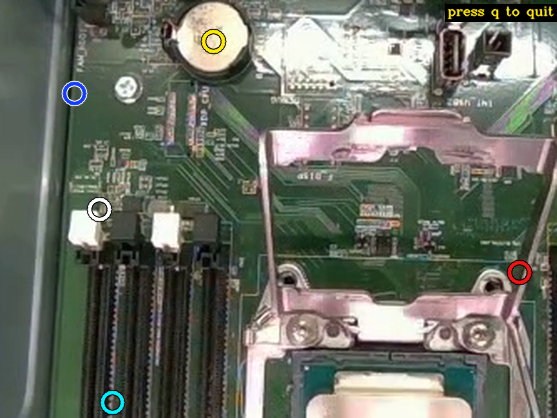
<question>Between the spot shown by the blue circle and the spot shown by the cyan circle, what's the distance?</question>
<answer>8.6 centimetres or so.</answer>
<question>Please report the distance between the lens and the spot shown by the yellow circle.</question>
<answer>It's about 18.4 centimetres away.</answer>
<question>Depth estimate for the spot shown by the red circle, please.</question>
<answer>Maybe 17.6 centimetres.</answer>
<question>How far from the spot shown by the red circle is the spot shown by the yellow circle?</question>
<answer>approx 10.5 centimetres</answer>
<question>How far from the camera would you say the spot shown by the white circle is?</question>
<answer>18.8 centimetres.</answer>
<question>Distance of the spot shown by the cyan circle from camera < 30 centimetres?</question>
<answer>yep</answer>
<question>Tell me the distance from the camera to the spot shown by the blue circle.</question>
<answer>I'd estimate 19.2 centimetres.</answer>
